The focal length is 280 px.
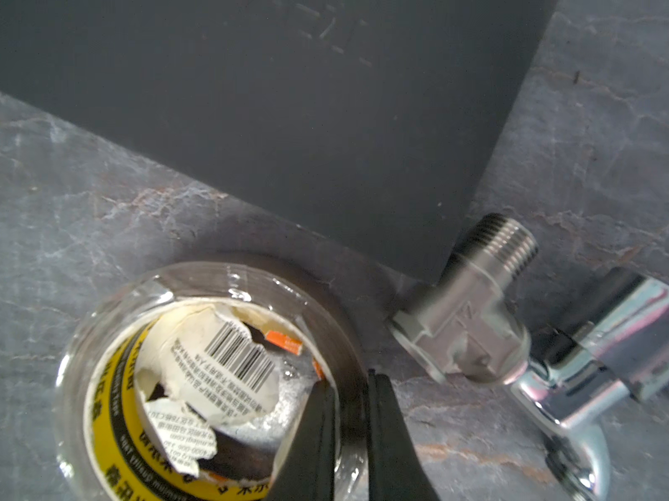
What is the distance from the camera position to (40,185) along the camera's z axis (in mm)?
111

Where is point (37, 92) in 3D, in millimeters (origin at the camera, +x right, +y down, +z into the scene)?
(-84, -42, 83)

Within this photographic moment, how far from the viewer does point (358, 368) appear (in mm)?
90

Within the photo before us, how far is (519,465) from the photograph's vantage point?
0.11 metres

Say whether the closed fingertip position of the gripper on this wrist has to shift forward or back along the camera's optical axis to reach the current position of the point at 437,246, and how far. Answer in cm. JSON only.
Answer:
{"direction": "back", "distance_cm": 1.7}

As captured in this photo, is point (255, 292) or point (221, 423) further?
point (221, 423)

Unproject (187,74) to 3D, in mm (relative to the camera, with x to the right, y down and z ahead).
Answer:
(-42, -47, 81)

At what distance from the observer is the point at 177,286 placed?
0.288 ft

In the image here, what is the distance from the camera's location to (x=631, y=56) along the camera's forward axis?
95 millimetres

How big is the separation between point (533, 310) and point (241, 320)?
10.9 cm

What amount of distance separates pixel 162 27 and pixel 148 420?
4.71 inches

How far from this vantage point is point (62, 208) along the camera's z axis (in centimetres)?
11.1

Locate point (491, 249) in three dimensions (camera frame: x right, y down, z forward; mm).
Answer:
(49, 0, 85)

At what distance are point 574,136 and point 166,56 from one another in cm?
13.8

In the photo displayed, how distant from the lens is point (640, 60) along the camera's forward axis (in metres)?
0.10

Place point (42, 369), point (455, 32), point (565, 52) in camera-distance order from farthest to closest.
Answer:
point (42, 369) → point (565, 52) → point (455, 32)

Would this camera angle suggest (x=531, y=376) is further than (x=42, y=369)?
No

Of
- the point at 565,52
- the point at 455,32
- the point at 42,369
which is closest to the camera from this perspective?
the point at 455,32

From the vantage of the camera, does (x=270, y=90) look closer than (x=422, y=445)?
Yes

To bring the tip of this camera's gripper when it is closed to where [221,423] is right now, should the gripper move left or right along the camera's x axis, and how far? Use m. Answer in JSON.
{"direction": "left", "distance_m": 0.047}

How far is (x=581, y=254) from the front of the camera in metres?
0.10

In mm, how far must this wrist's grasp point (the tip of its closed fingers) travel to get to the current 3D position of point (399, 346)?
27

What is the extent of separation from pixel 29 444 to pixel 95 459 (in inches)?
2.28

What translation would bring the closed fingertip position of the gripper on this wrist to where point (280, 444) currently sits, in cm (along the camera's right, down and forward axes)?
(-2.6, 2.2, 1.5)

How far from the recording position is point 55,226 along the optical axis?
11.2 centimetres

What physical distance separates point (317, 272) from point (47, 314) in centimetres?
10.6
